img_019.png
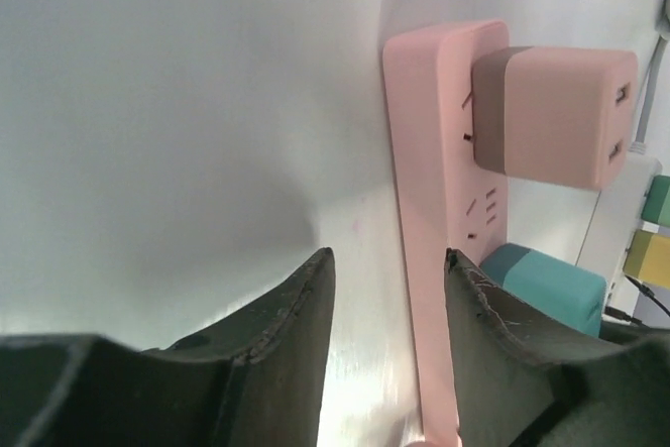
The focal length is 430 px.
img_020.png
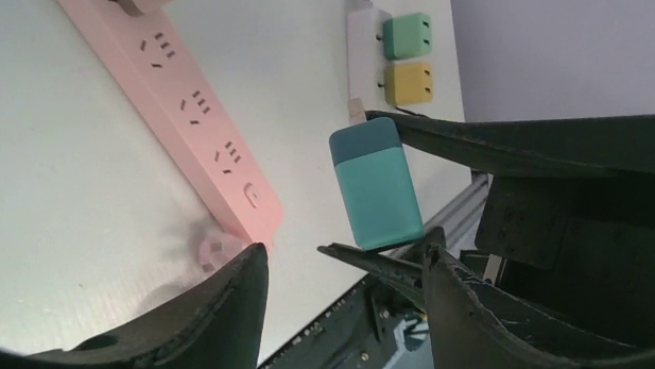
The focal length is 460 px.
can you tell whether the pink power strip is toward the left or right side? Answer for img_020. left
